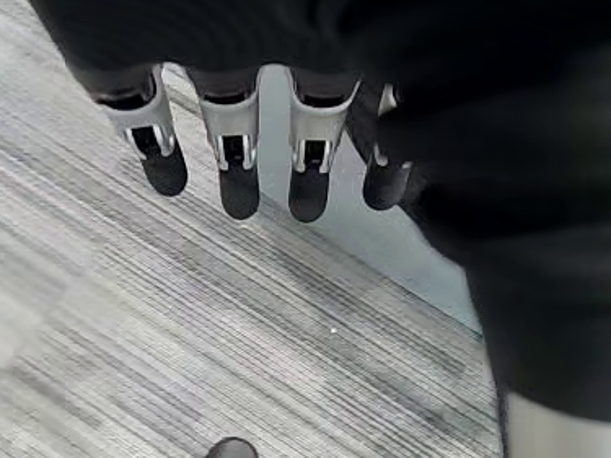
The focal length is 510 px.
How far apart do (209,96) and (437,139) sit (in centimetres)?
10.6

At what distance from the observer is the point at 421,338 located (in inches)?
24.17

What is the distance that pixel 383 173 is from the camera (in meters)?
0.152

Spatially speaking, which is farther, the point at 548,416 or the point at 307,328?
the point at 307,328

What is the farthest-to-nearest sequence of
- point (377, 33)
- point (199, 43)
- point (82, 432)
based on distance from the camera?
point (82, 432)
point (199, 43)
point (377, 33)

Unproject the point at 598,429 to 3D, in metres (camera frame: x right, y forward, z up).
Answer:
(0.038, 0.065, -0.026)

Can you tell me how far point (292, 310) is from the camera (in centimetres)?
60.1

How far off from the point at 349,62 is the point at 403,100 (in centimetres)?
1.2

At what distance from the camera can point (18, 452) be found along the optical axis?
1.694 feet

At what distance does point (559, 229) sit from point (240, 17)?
0.054 metres

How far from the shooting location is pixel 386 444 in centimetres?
56.8

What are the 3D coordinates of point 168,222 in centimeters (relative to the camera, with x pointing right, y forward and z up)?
(-16.5, 61.4, 0.8)

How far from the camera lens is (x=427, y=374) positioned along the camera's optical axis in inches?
23.66

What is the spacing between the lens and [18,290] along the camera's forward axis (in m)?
0.565

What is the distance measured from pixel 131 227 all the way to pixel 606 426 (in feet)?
1.950

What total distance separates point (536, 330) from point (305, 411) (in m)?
0.541

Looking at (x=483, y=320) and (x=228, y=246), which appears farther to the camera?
(x=228, y=246)

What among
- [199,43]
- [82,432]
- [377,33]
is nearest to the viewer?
[377,33]

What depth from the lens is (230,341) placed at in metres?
0.580

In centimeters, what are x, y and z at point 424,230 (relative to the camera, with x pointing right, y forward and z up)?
(1.7, 7.5, 0.0)

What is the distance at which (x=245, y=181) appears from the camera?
0.199 meters

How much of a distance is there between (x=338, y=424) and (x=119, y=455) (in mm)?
244
